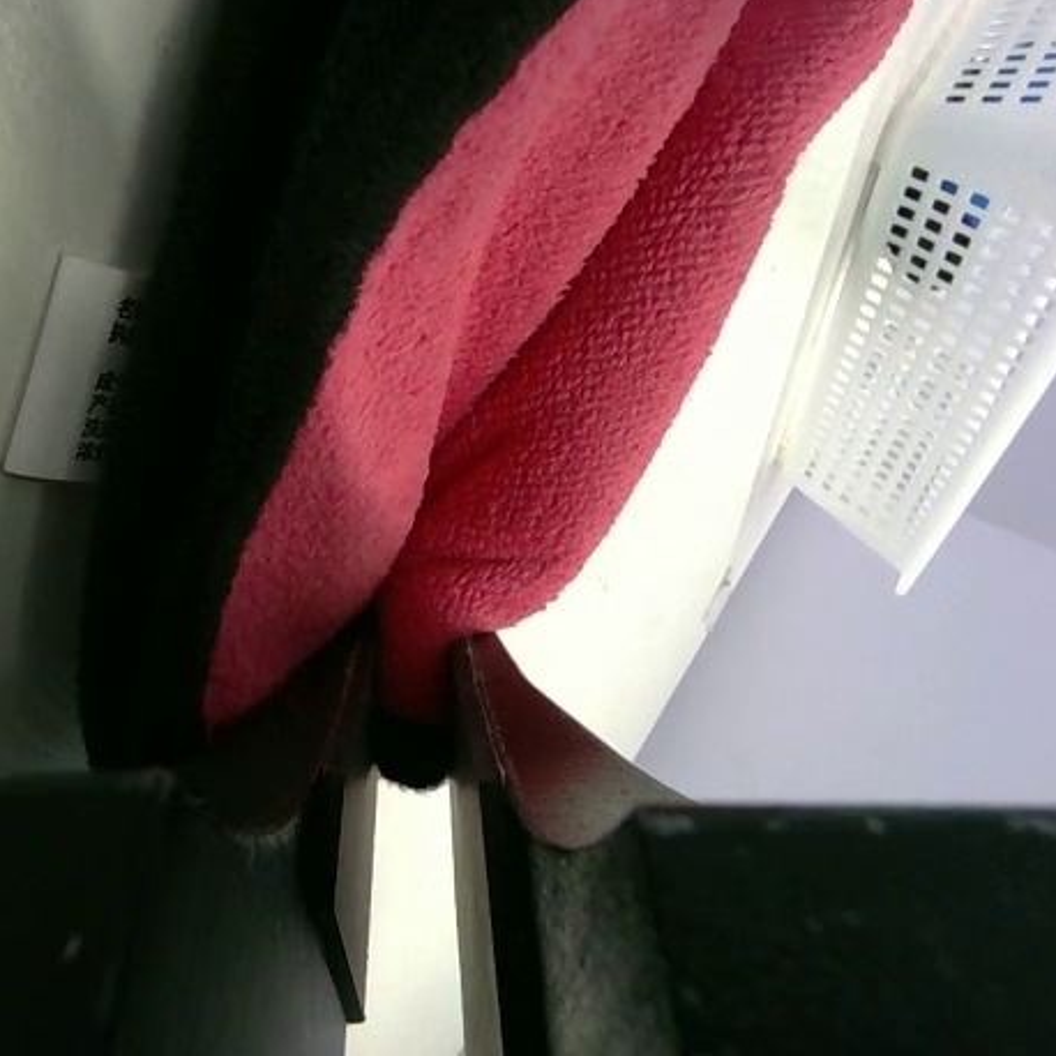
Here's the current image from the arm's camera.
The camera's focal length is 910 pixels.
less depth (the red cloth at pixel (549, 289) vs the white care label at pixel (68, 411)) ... The white care label
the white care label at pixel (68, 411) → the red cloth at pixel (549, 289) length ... 6 centimetres
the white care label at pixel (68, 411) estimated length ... 2 centimetres
